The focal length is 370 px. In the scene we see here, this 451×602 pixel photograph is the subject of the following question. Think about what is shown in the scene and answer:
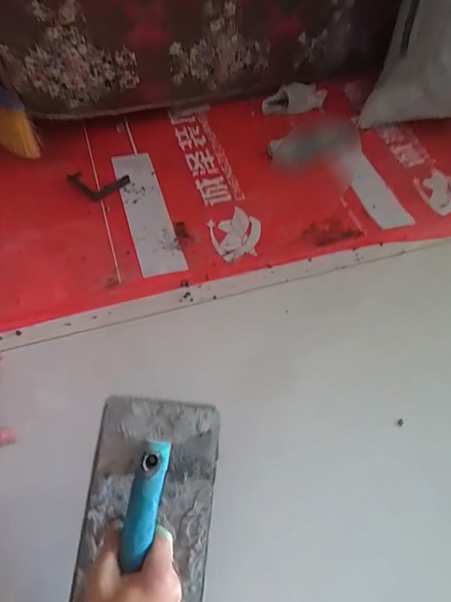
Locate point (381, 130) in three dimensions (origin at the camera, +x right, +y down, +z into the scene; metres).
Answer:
(0.369, -0.403, 0.887)

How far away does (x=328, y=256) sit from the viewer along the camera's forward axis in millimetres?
719

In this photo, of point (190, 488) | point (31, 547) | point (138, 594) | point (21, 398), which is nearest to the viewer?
point (138, 594)

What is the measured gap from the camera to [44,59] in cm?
65.1

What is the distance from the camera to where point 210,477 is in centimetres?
44.4

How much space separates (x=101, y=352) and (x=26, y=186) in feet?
1.320

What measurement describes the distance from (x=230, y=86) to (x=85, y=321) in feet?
2.078

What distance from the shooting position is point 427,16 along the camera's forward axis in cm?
79.4

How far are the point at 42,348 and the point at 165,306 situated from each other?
0.686ft

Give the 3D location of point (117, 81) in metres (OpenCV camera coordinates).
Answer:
(-0.215, -0.437, 0.746)

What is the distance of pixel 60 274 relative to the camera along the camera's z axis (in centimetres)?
66.7

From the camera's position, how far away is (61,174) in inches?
31.03

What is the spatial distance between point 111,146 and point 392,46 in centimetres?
68.6

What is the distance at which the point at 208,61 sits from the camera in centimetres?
79.2

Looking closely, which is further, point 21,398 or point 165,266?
point 165,266

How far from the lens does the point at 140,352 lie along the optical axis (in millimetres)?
613

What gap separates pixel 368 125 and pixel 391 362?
587 millimetres

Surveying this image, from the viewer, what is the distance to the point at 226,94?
875 millimetres

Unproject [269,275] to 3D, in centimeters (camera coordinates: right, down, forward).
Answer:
(8.2, -4.6, 69.4)

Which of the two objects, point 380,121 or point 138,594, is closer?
point 138,594

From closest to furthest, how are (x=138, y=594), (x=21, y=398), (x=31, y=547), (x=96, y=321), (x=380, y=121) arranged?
1. (x=138, y=594)
2. (x=31, y=547)
3. (x=21, y=398)
4. (x=96, y=321)
5. (x=380, y=121)

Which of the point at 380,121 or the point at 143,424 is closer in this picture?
the point at 143,424

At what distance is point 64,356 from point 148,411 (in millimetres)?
226
